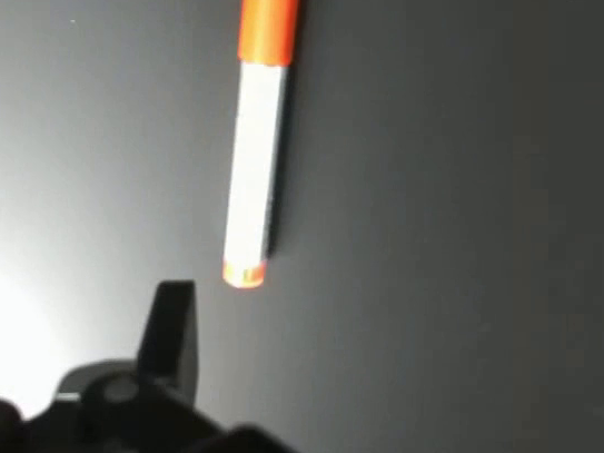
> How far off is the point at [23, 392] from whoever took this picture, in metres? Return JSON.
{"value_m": 0.350}
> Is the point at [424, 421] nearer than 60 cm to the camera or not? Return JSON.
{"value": true}
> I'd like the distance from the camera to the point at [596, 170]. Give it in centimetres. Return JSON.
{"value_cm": 34.3}
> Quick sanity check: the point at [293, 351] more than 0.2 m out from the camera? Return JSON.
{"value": true}
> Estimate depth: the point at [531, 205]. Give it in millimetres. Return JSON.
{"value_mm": 346}
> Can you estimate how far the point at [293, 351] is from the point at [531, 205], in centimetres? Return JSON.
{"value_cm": 11.9}
